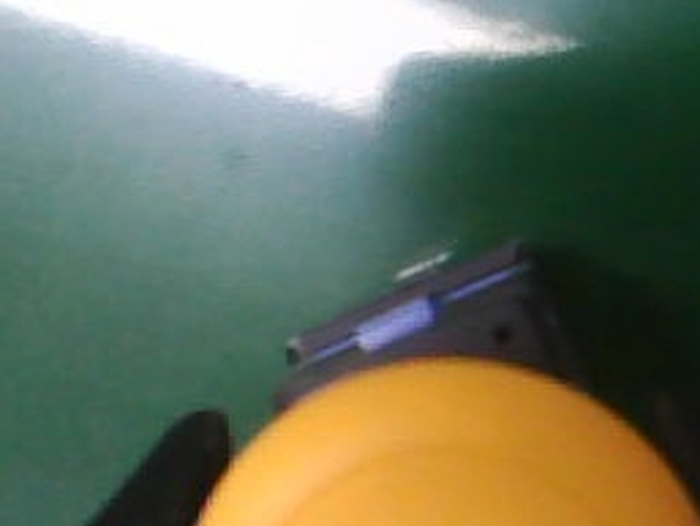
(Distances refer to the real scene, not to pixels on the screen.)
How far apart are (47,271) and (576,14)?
0.07 metres

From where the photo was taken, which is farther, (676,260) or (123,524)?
(676,260)

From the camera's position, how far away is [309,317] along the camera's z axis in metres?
0.16

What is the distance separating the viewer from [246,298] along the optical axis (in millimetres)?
163

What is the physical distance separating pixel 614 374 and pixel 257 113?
0.05 metres

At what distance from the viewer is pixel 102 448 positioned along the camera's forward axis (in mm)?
168

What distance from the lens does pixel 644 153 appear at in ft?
0.50

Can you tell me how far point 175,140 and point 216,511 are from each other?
0.08m

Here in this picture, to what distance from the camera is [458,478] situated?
3.46 inches

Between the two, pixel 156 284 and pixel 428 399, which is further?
pixel 156 284

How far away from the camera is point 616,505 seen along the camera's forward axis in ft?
0.29

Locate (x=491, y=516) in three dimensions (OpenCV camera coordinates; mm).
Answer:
(9, 16, 87)

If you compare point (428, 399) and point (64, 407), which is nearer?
point (428, 399)

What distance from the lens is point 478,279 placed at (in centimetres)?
13.3

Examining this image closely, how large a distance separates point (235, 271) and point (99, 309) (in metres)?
0.02

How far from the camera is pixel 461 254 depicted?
6.21 inches

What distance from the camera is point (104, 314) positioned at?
0.17 m

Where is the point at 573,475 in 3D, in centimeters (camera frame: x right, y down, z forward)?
(1.5, 1.4, 8.8)

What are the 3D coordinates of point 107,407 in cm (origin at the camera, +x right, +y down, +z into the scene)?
(-2.9, 1.7, 16.8)

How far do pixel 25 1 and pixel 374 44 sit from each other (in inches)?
1.68

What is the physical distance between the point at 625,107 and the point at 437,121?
0.073 feet
